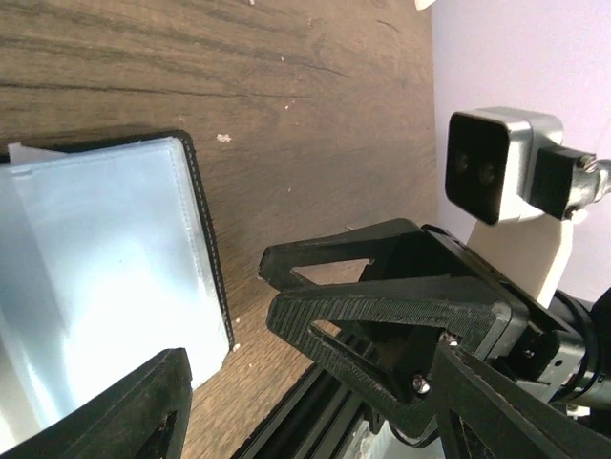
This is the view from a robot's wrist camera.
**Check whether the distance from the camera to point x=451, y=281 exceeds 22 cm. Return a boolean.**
false

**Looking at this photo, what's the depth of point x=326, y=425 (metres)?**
0.277 m

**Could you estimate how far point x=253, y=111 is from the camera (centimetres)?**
19.8 cm

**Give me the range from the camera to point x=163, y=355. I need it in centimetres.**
8.5 cm

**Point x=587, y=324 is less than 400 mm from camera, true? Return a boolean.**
true

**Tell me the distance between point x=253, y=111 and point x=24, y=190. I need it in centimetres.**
12.2 cm

